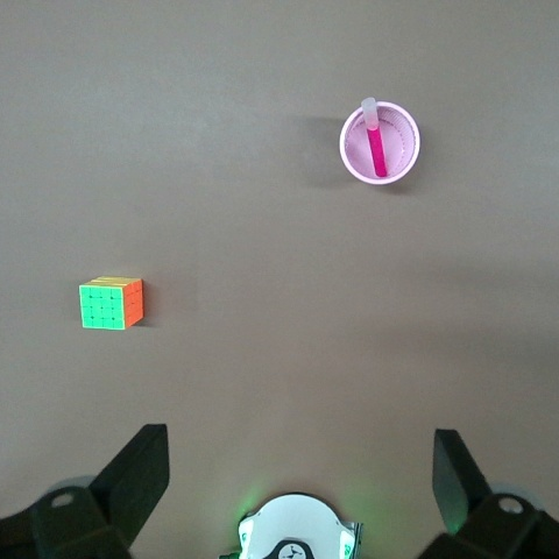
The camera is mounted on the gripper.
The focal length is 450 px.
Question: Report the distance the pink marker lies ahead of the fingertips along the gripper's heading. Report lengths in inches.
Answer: 13.5 in

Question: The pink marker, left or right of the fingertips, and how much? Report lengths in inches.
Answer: right: 2.0 in

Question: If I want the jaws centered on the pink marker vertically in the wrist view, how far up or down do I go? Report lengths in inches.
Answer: up: 8.9 in

